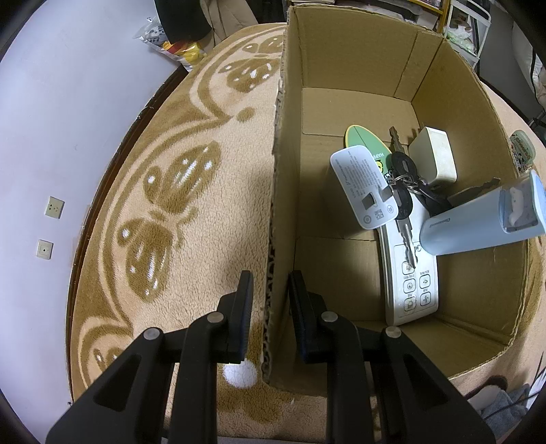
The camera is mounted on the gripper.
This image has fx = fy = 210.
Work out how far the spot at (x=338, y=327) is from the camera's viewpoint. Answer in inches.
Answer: 2.8
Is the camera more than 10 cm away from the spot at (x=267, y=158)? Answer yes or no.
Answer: yes
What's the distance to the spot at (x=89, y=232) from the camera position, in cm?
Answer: 77.8
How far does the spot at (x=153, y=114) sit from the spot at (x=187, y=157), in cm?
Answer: 97.3
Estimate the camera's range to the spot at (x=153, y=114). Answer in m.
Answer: 0.884
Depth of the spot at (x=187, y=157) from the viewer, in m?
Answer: 0.233
